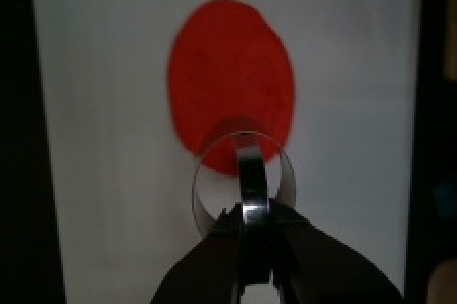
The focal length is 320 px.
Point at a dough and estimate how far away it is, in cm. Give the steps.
Pixel: (233, 76)
Opposite edges: (167, 73), (293, 84)
Size in the image = √((293 - 167)² + (84 - 73)²) = 126 px
Actual size ≈ 9.0 cm
Depth = focal length · actual size / size in the image = 320 · 9.0 / 126 = 22.9 cm
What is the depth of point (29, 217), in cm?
23.2
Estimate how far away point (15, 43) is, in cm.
21.3
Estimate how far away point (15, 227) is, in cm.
23.2
